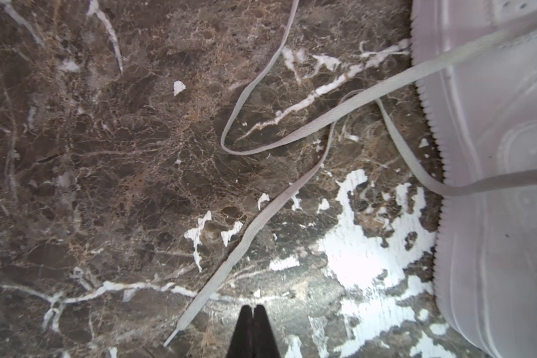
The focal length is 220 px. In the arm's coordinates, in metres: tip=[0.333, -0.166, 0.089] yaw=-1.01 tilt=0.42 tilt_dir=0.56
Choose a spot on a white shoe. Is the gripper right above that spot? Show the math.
White shoe: pixel (501, 101)
Where the gripper would land: (249, 255)
Offset right in the image ≈ 0.133 m
Offset up in the image ≈ 0.093 m
Image right, in the arm's axes = (cos(yaw), sin(yaw)) = (cos(-1.01), sin(-1.01)) = (0.532, -0.847)
Image up, in the arm's axes = (-sin(yaw), cos(yaw)) = (0.847, 0.532)
Move = offset right · image right + offset up · image up = 0.133 · (0.532, -0.847) + 0.093 · (0.847, 0.532) = (0.150, -0.063) m
Goal = tip + move = (0.333, -0.166) + (0.150, -0.063) = (0.483, -0.229) m
Distance to move = √(0.150² + (-0.063)²) = 0.163 m
Lined up (within 0.02 m)? 0.163 ≥ 0.02, so no
